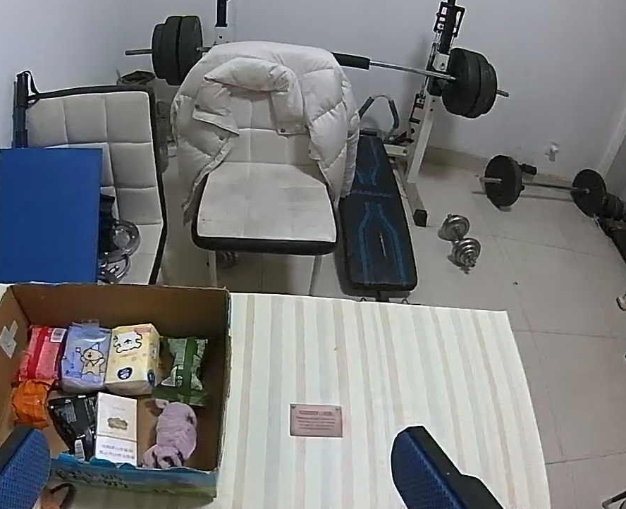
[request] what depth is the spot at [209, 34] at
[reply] 1.84 meters
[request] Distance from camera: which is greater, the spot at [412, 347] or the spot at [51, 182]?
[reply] the spot at [51, 182]
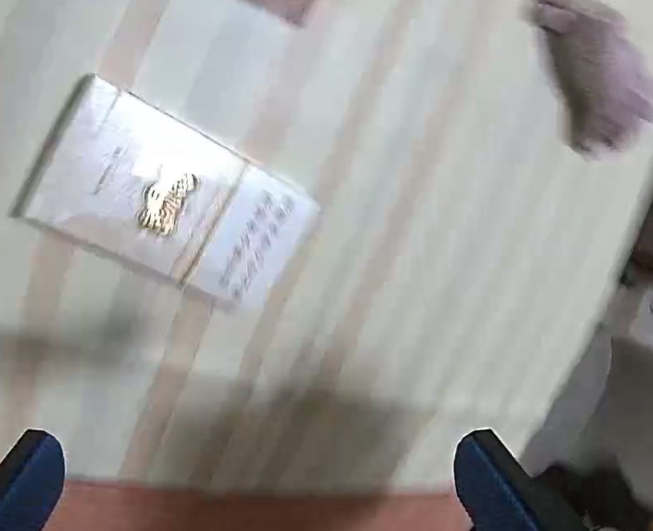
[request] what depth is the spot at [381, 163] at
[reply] 0.18 meters
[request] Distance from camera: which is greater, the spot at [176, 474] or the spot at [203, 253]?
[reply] the spot at [176, 474]
